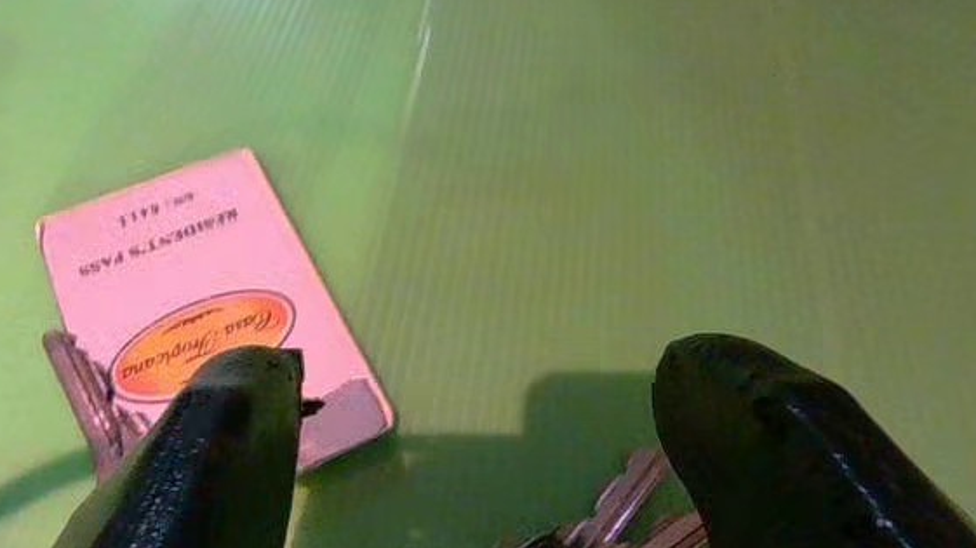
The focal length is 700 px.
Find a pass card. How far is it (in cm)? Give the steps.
Pixel: (209, 338)
Endpoints: (105, 384), (316, 270)
Size in pixels = √((316 − 105)² + (384 − 270)²) = 240 px
Actual size ≈ 5.0 cm
Distance from the camera = focal length × actual size / size in pixels = 700 × 5.0 / 240 = 14.6 cm
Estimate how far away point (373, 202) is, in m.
0.176
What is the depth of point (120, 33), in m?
0.205
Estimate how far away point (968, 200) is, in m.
0.183
